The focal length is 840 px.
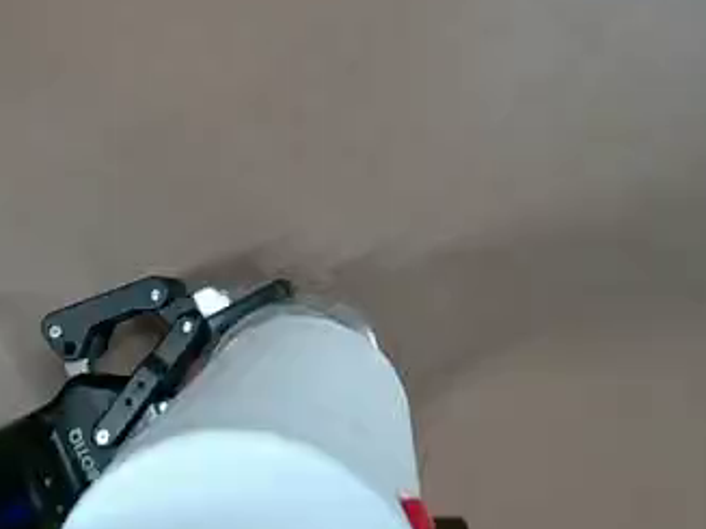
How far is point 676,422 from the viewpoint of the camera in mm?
401

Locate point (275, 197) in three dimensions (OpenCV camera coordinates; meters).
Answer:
(-0.038, -0.033, 0.406)

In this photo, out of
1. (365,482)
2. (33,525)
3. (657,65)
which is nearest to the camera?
(365,482)

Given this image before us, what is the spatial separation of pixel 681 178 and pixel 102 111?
11.01 inches

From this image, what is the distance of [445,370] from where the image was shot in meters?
0.406

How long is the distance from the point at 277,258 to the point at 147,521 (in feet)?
0.967

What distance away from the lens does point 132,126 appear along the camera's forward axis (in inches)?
16.07

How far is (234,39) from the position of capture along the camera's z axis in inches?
15.88

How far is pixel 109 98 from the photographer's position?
40.8 centimetres

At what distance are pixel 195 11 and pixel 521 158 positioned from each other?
0.568ft

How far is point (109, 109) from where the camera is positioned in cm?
40.8

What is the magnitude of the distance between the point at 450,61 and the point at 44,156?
0.675 ft

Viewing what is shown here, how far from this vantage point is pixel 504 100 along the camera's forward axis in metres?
0.398

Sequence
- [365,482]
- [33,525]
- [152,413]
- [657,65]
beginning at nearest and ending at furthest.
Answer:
[365,482], [33,525], [152,413], [657,65]

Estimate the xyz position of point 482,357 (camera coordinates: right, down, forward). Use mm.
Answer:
(61, 44, 404)

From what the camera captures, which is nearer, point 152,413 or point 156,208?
point 152,413

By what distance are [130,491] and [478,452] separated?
31.1 centimetres

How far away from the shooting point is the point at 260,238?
0.407 metres

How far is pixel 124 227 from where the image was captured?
0.411 m

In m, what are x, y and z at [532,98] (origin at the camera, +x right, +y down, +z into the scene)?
(0.084, -0.079, 0.397)

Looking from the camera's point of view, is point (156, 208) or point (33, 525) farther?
point (156, 208)

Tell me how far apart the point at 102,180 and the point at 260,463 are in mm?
325

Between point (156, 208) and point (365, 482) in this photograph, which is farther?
point (156, 208)
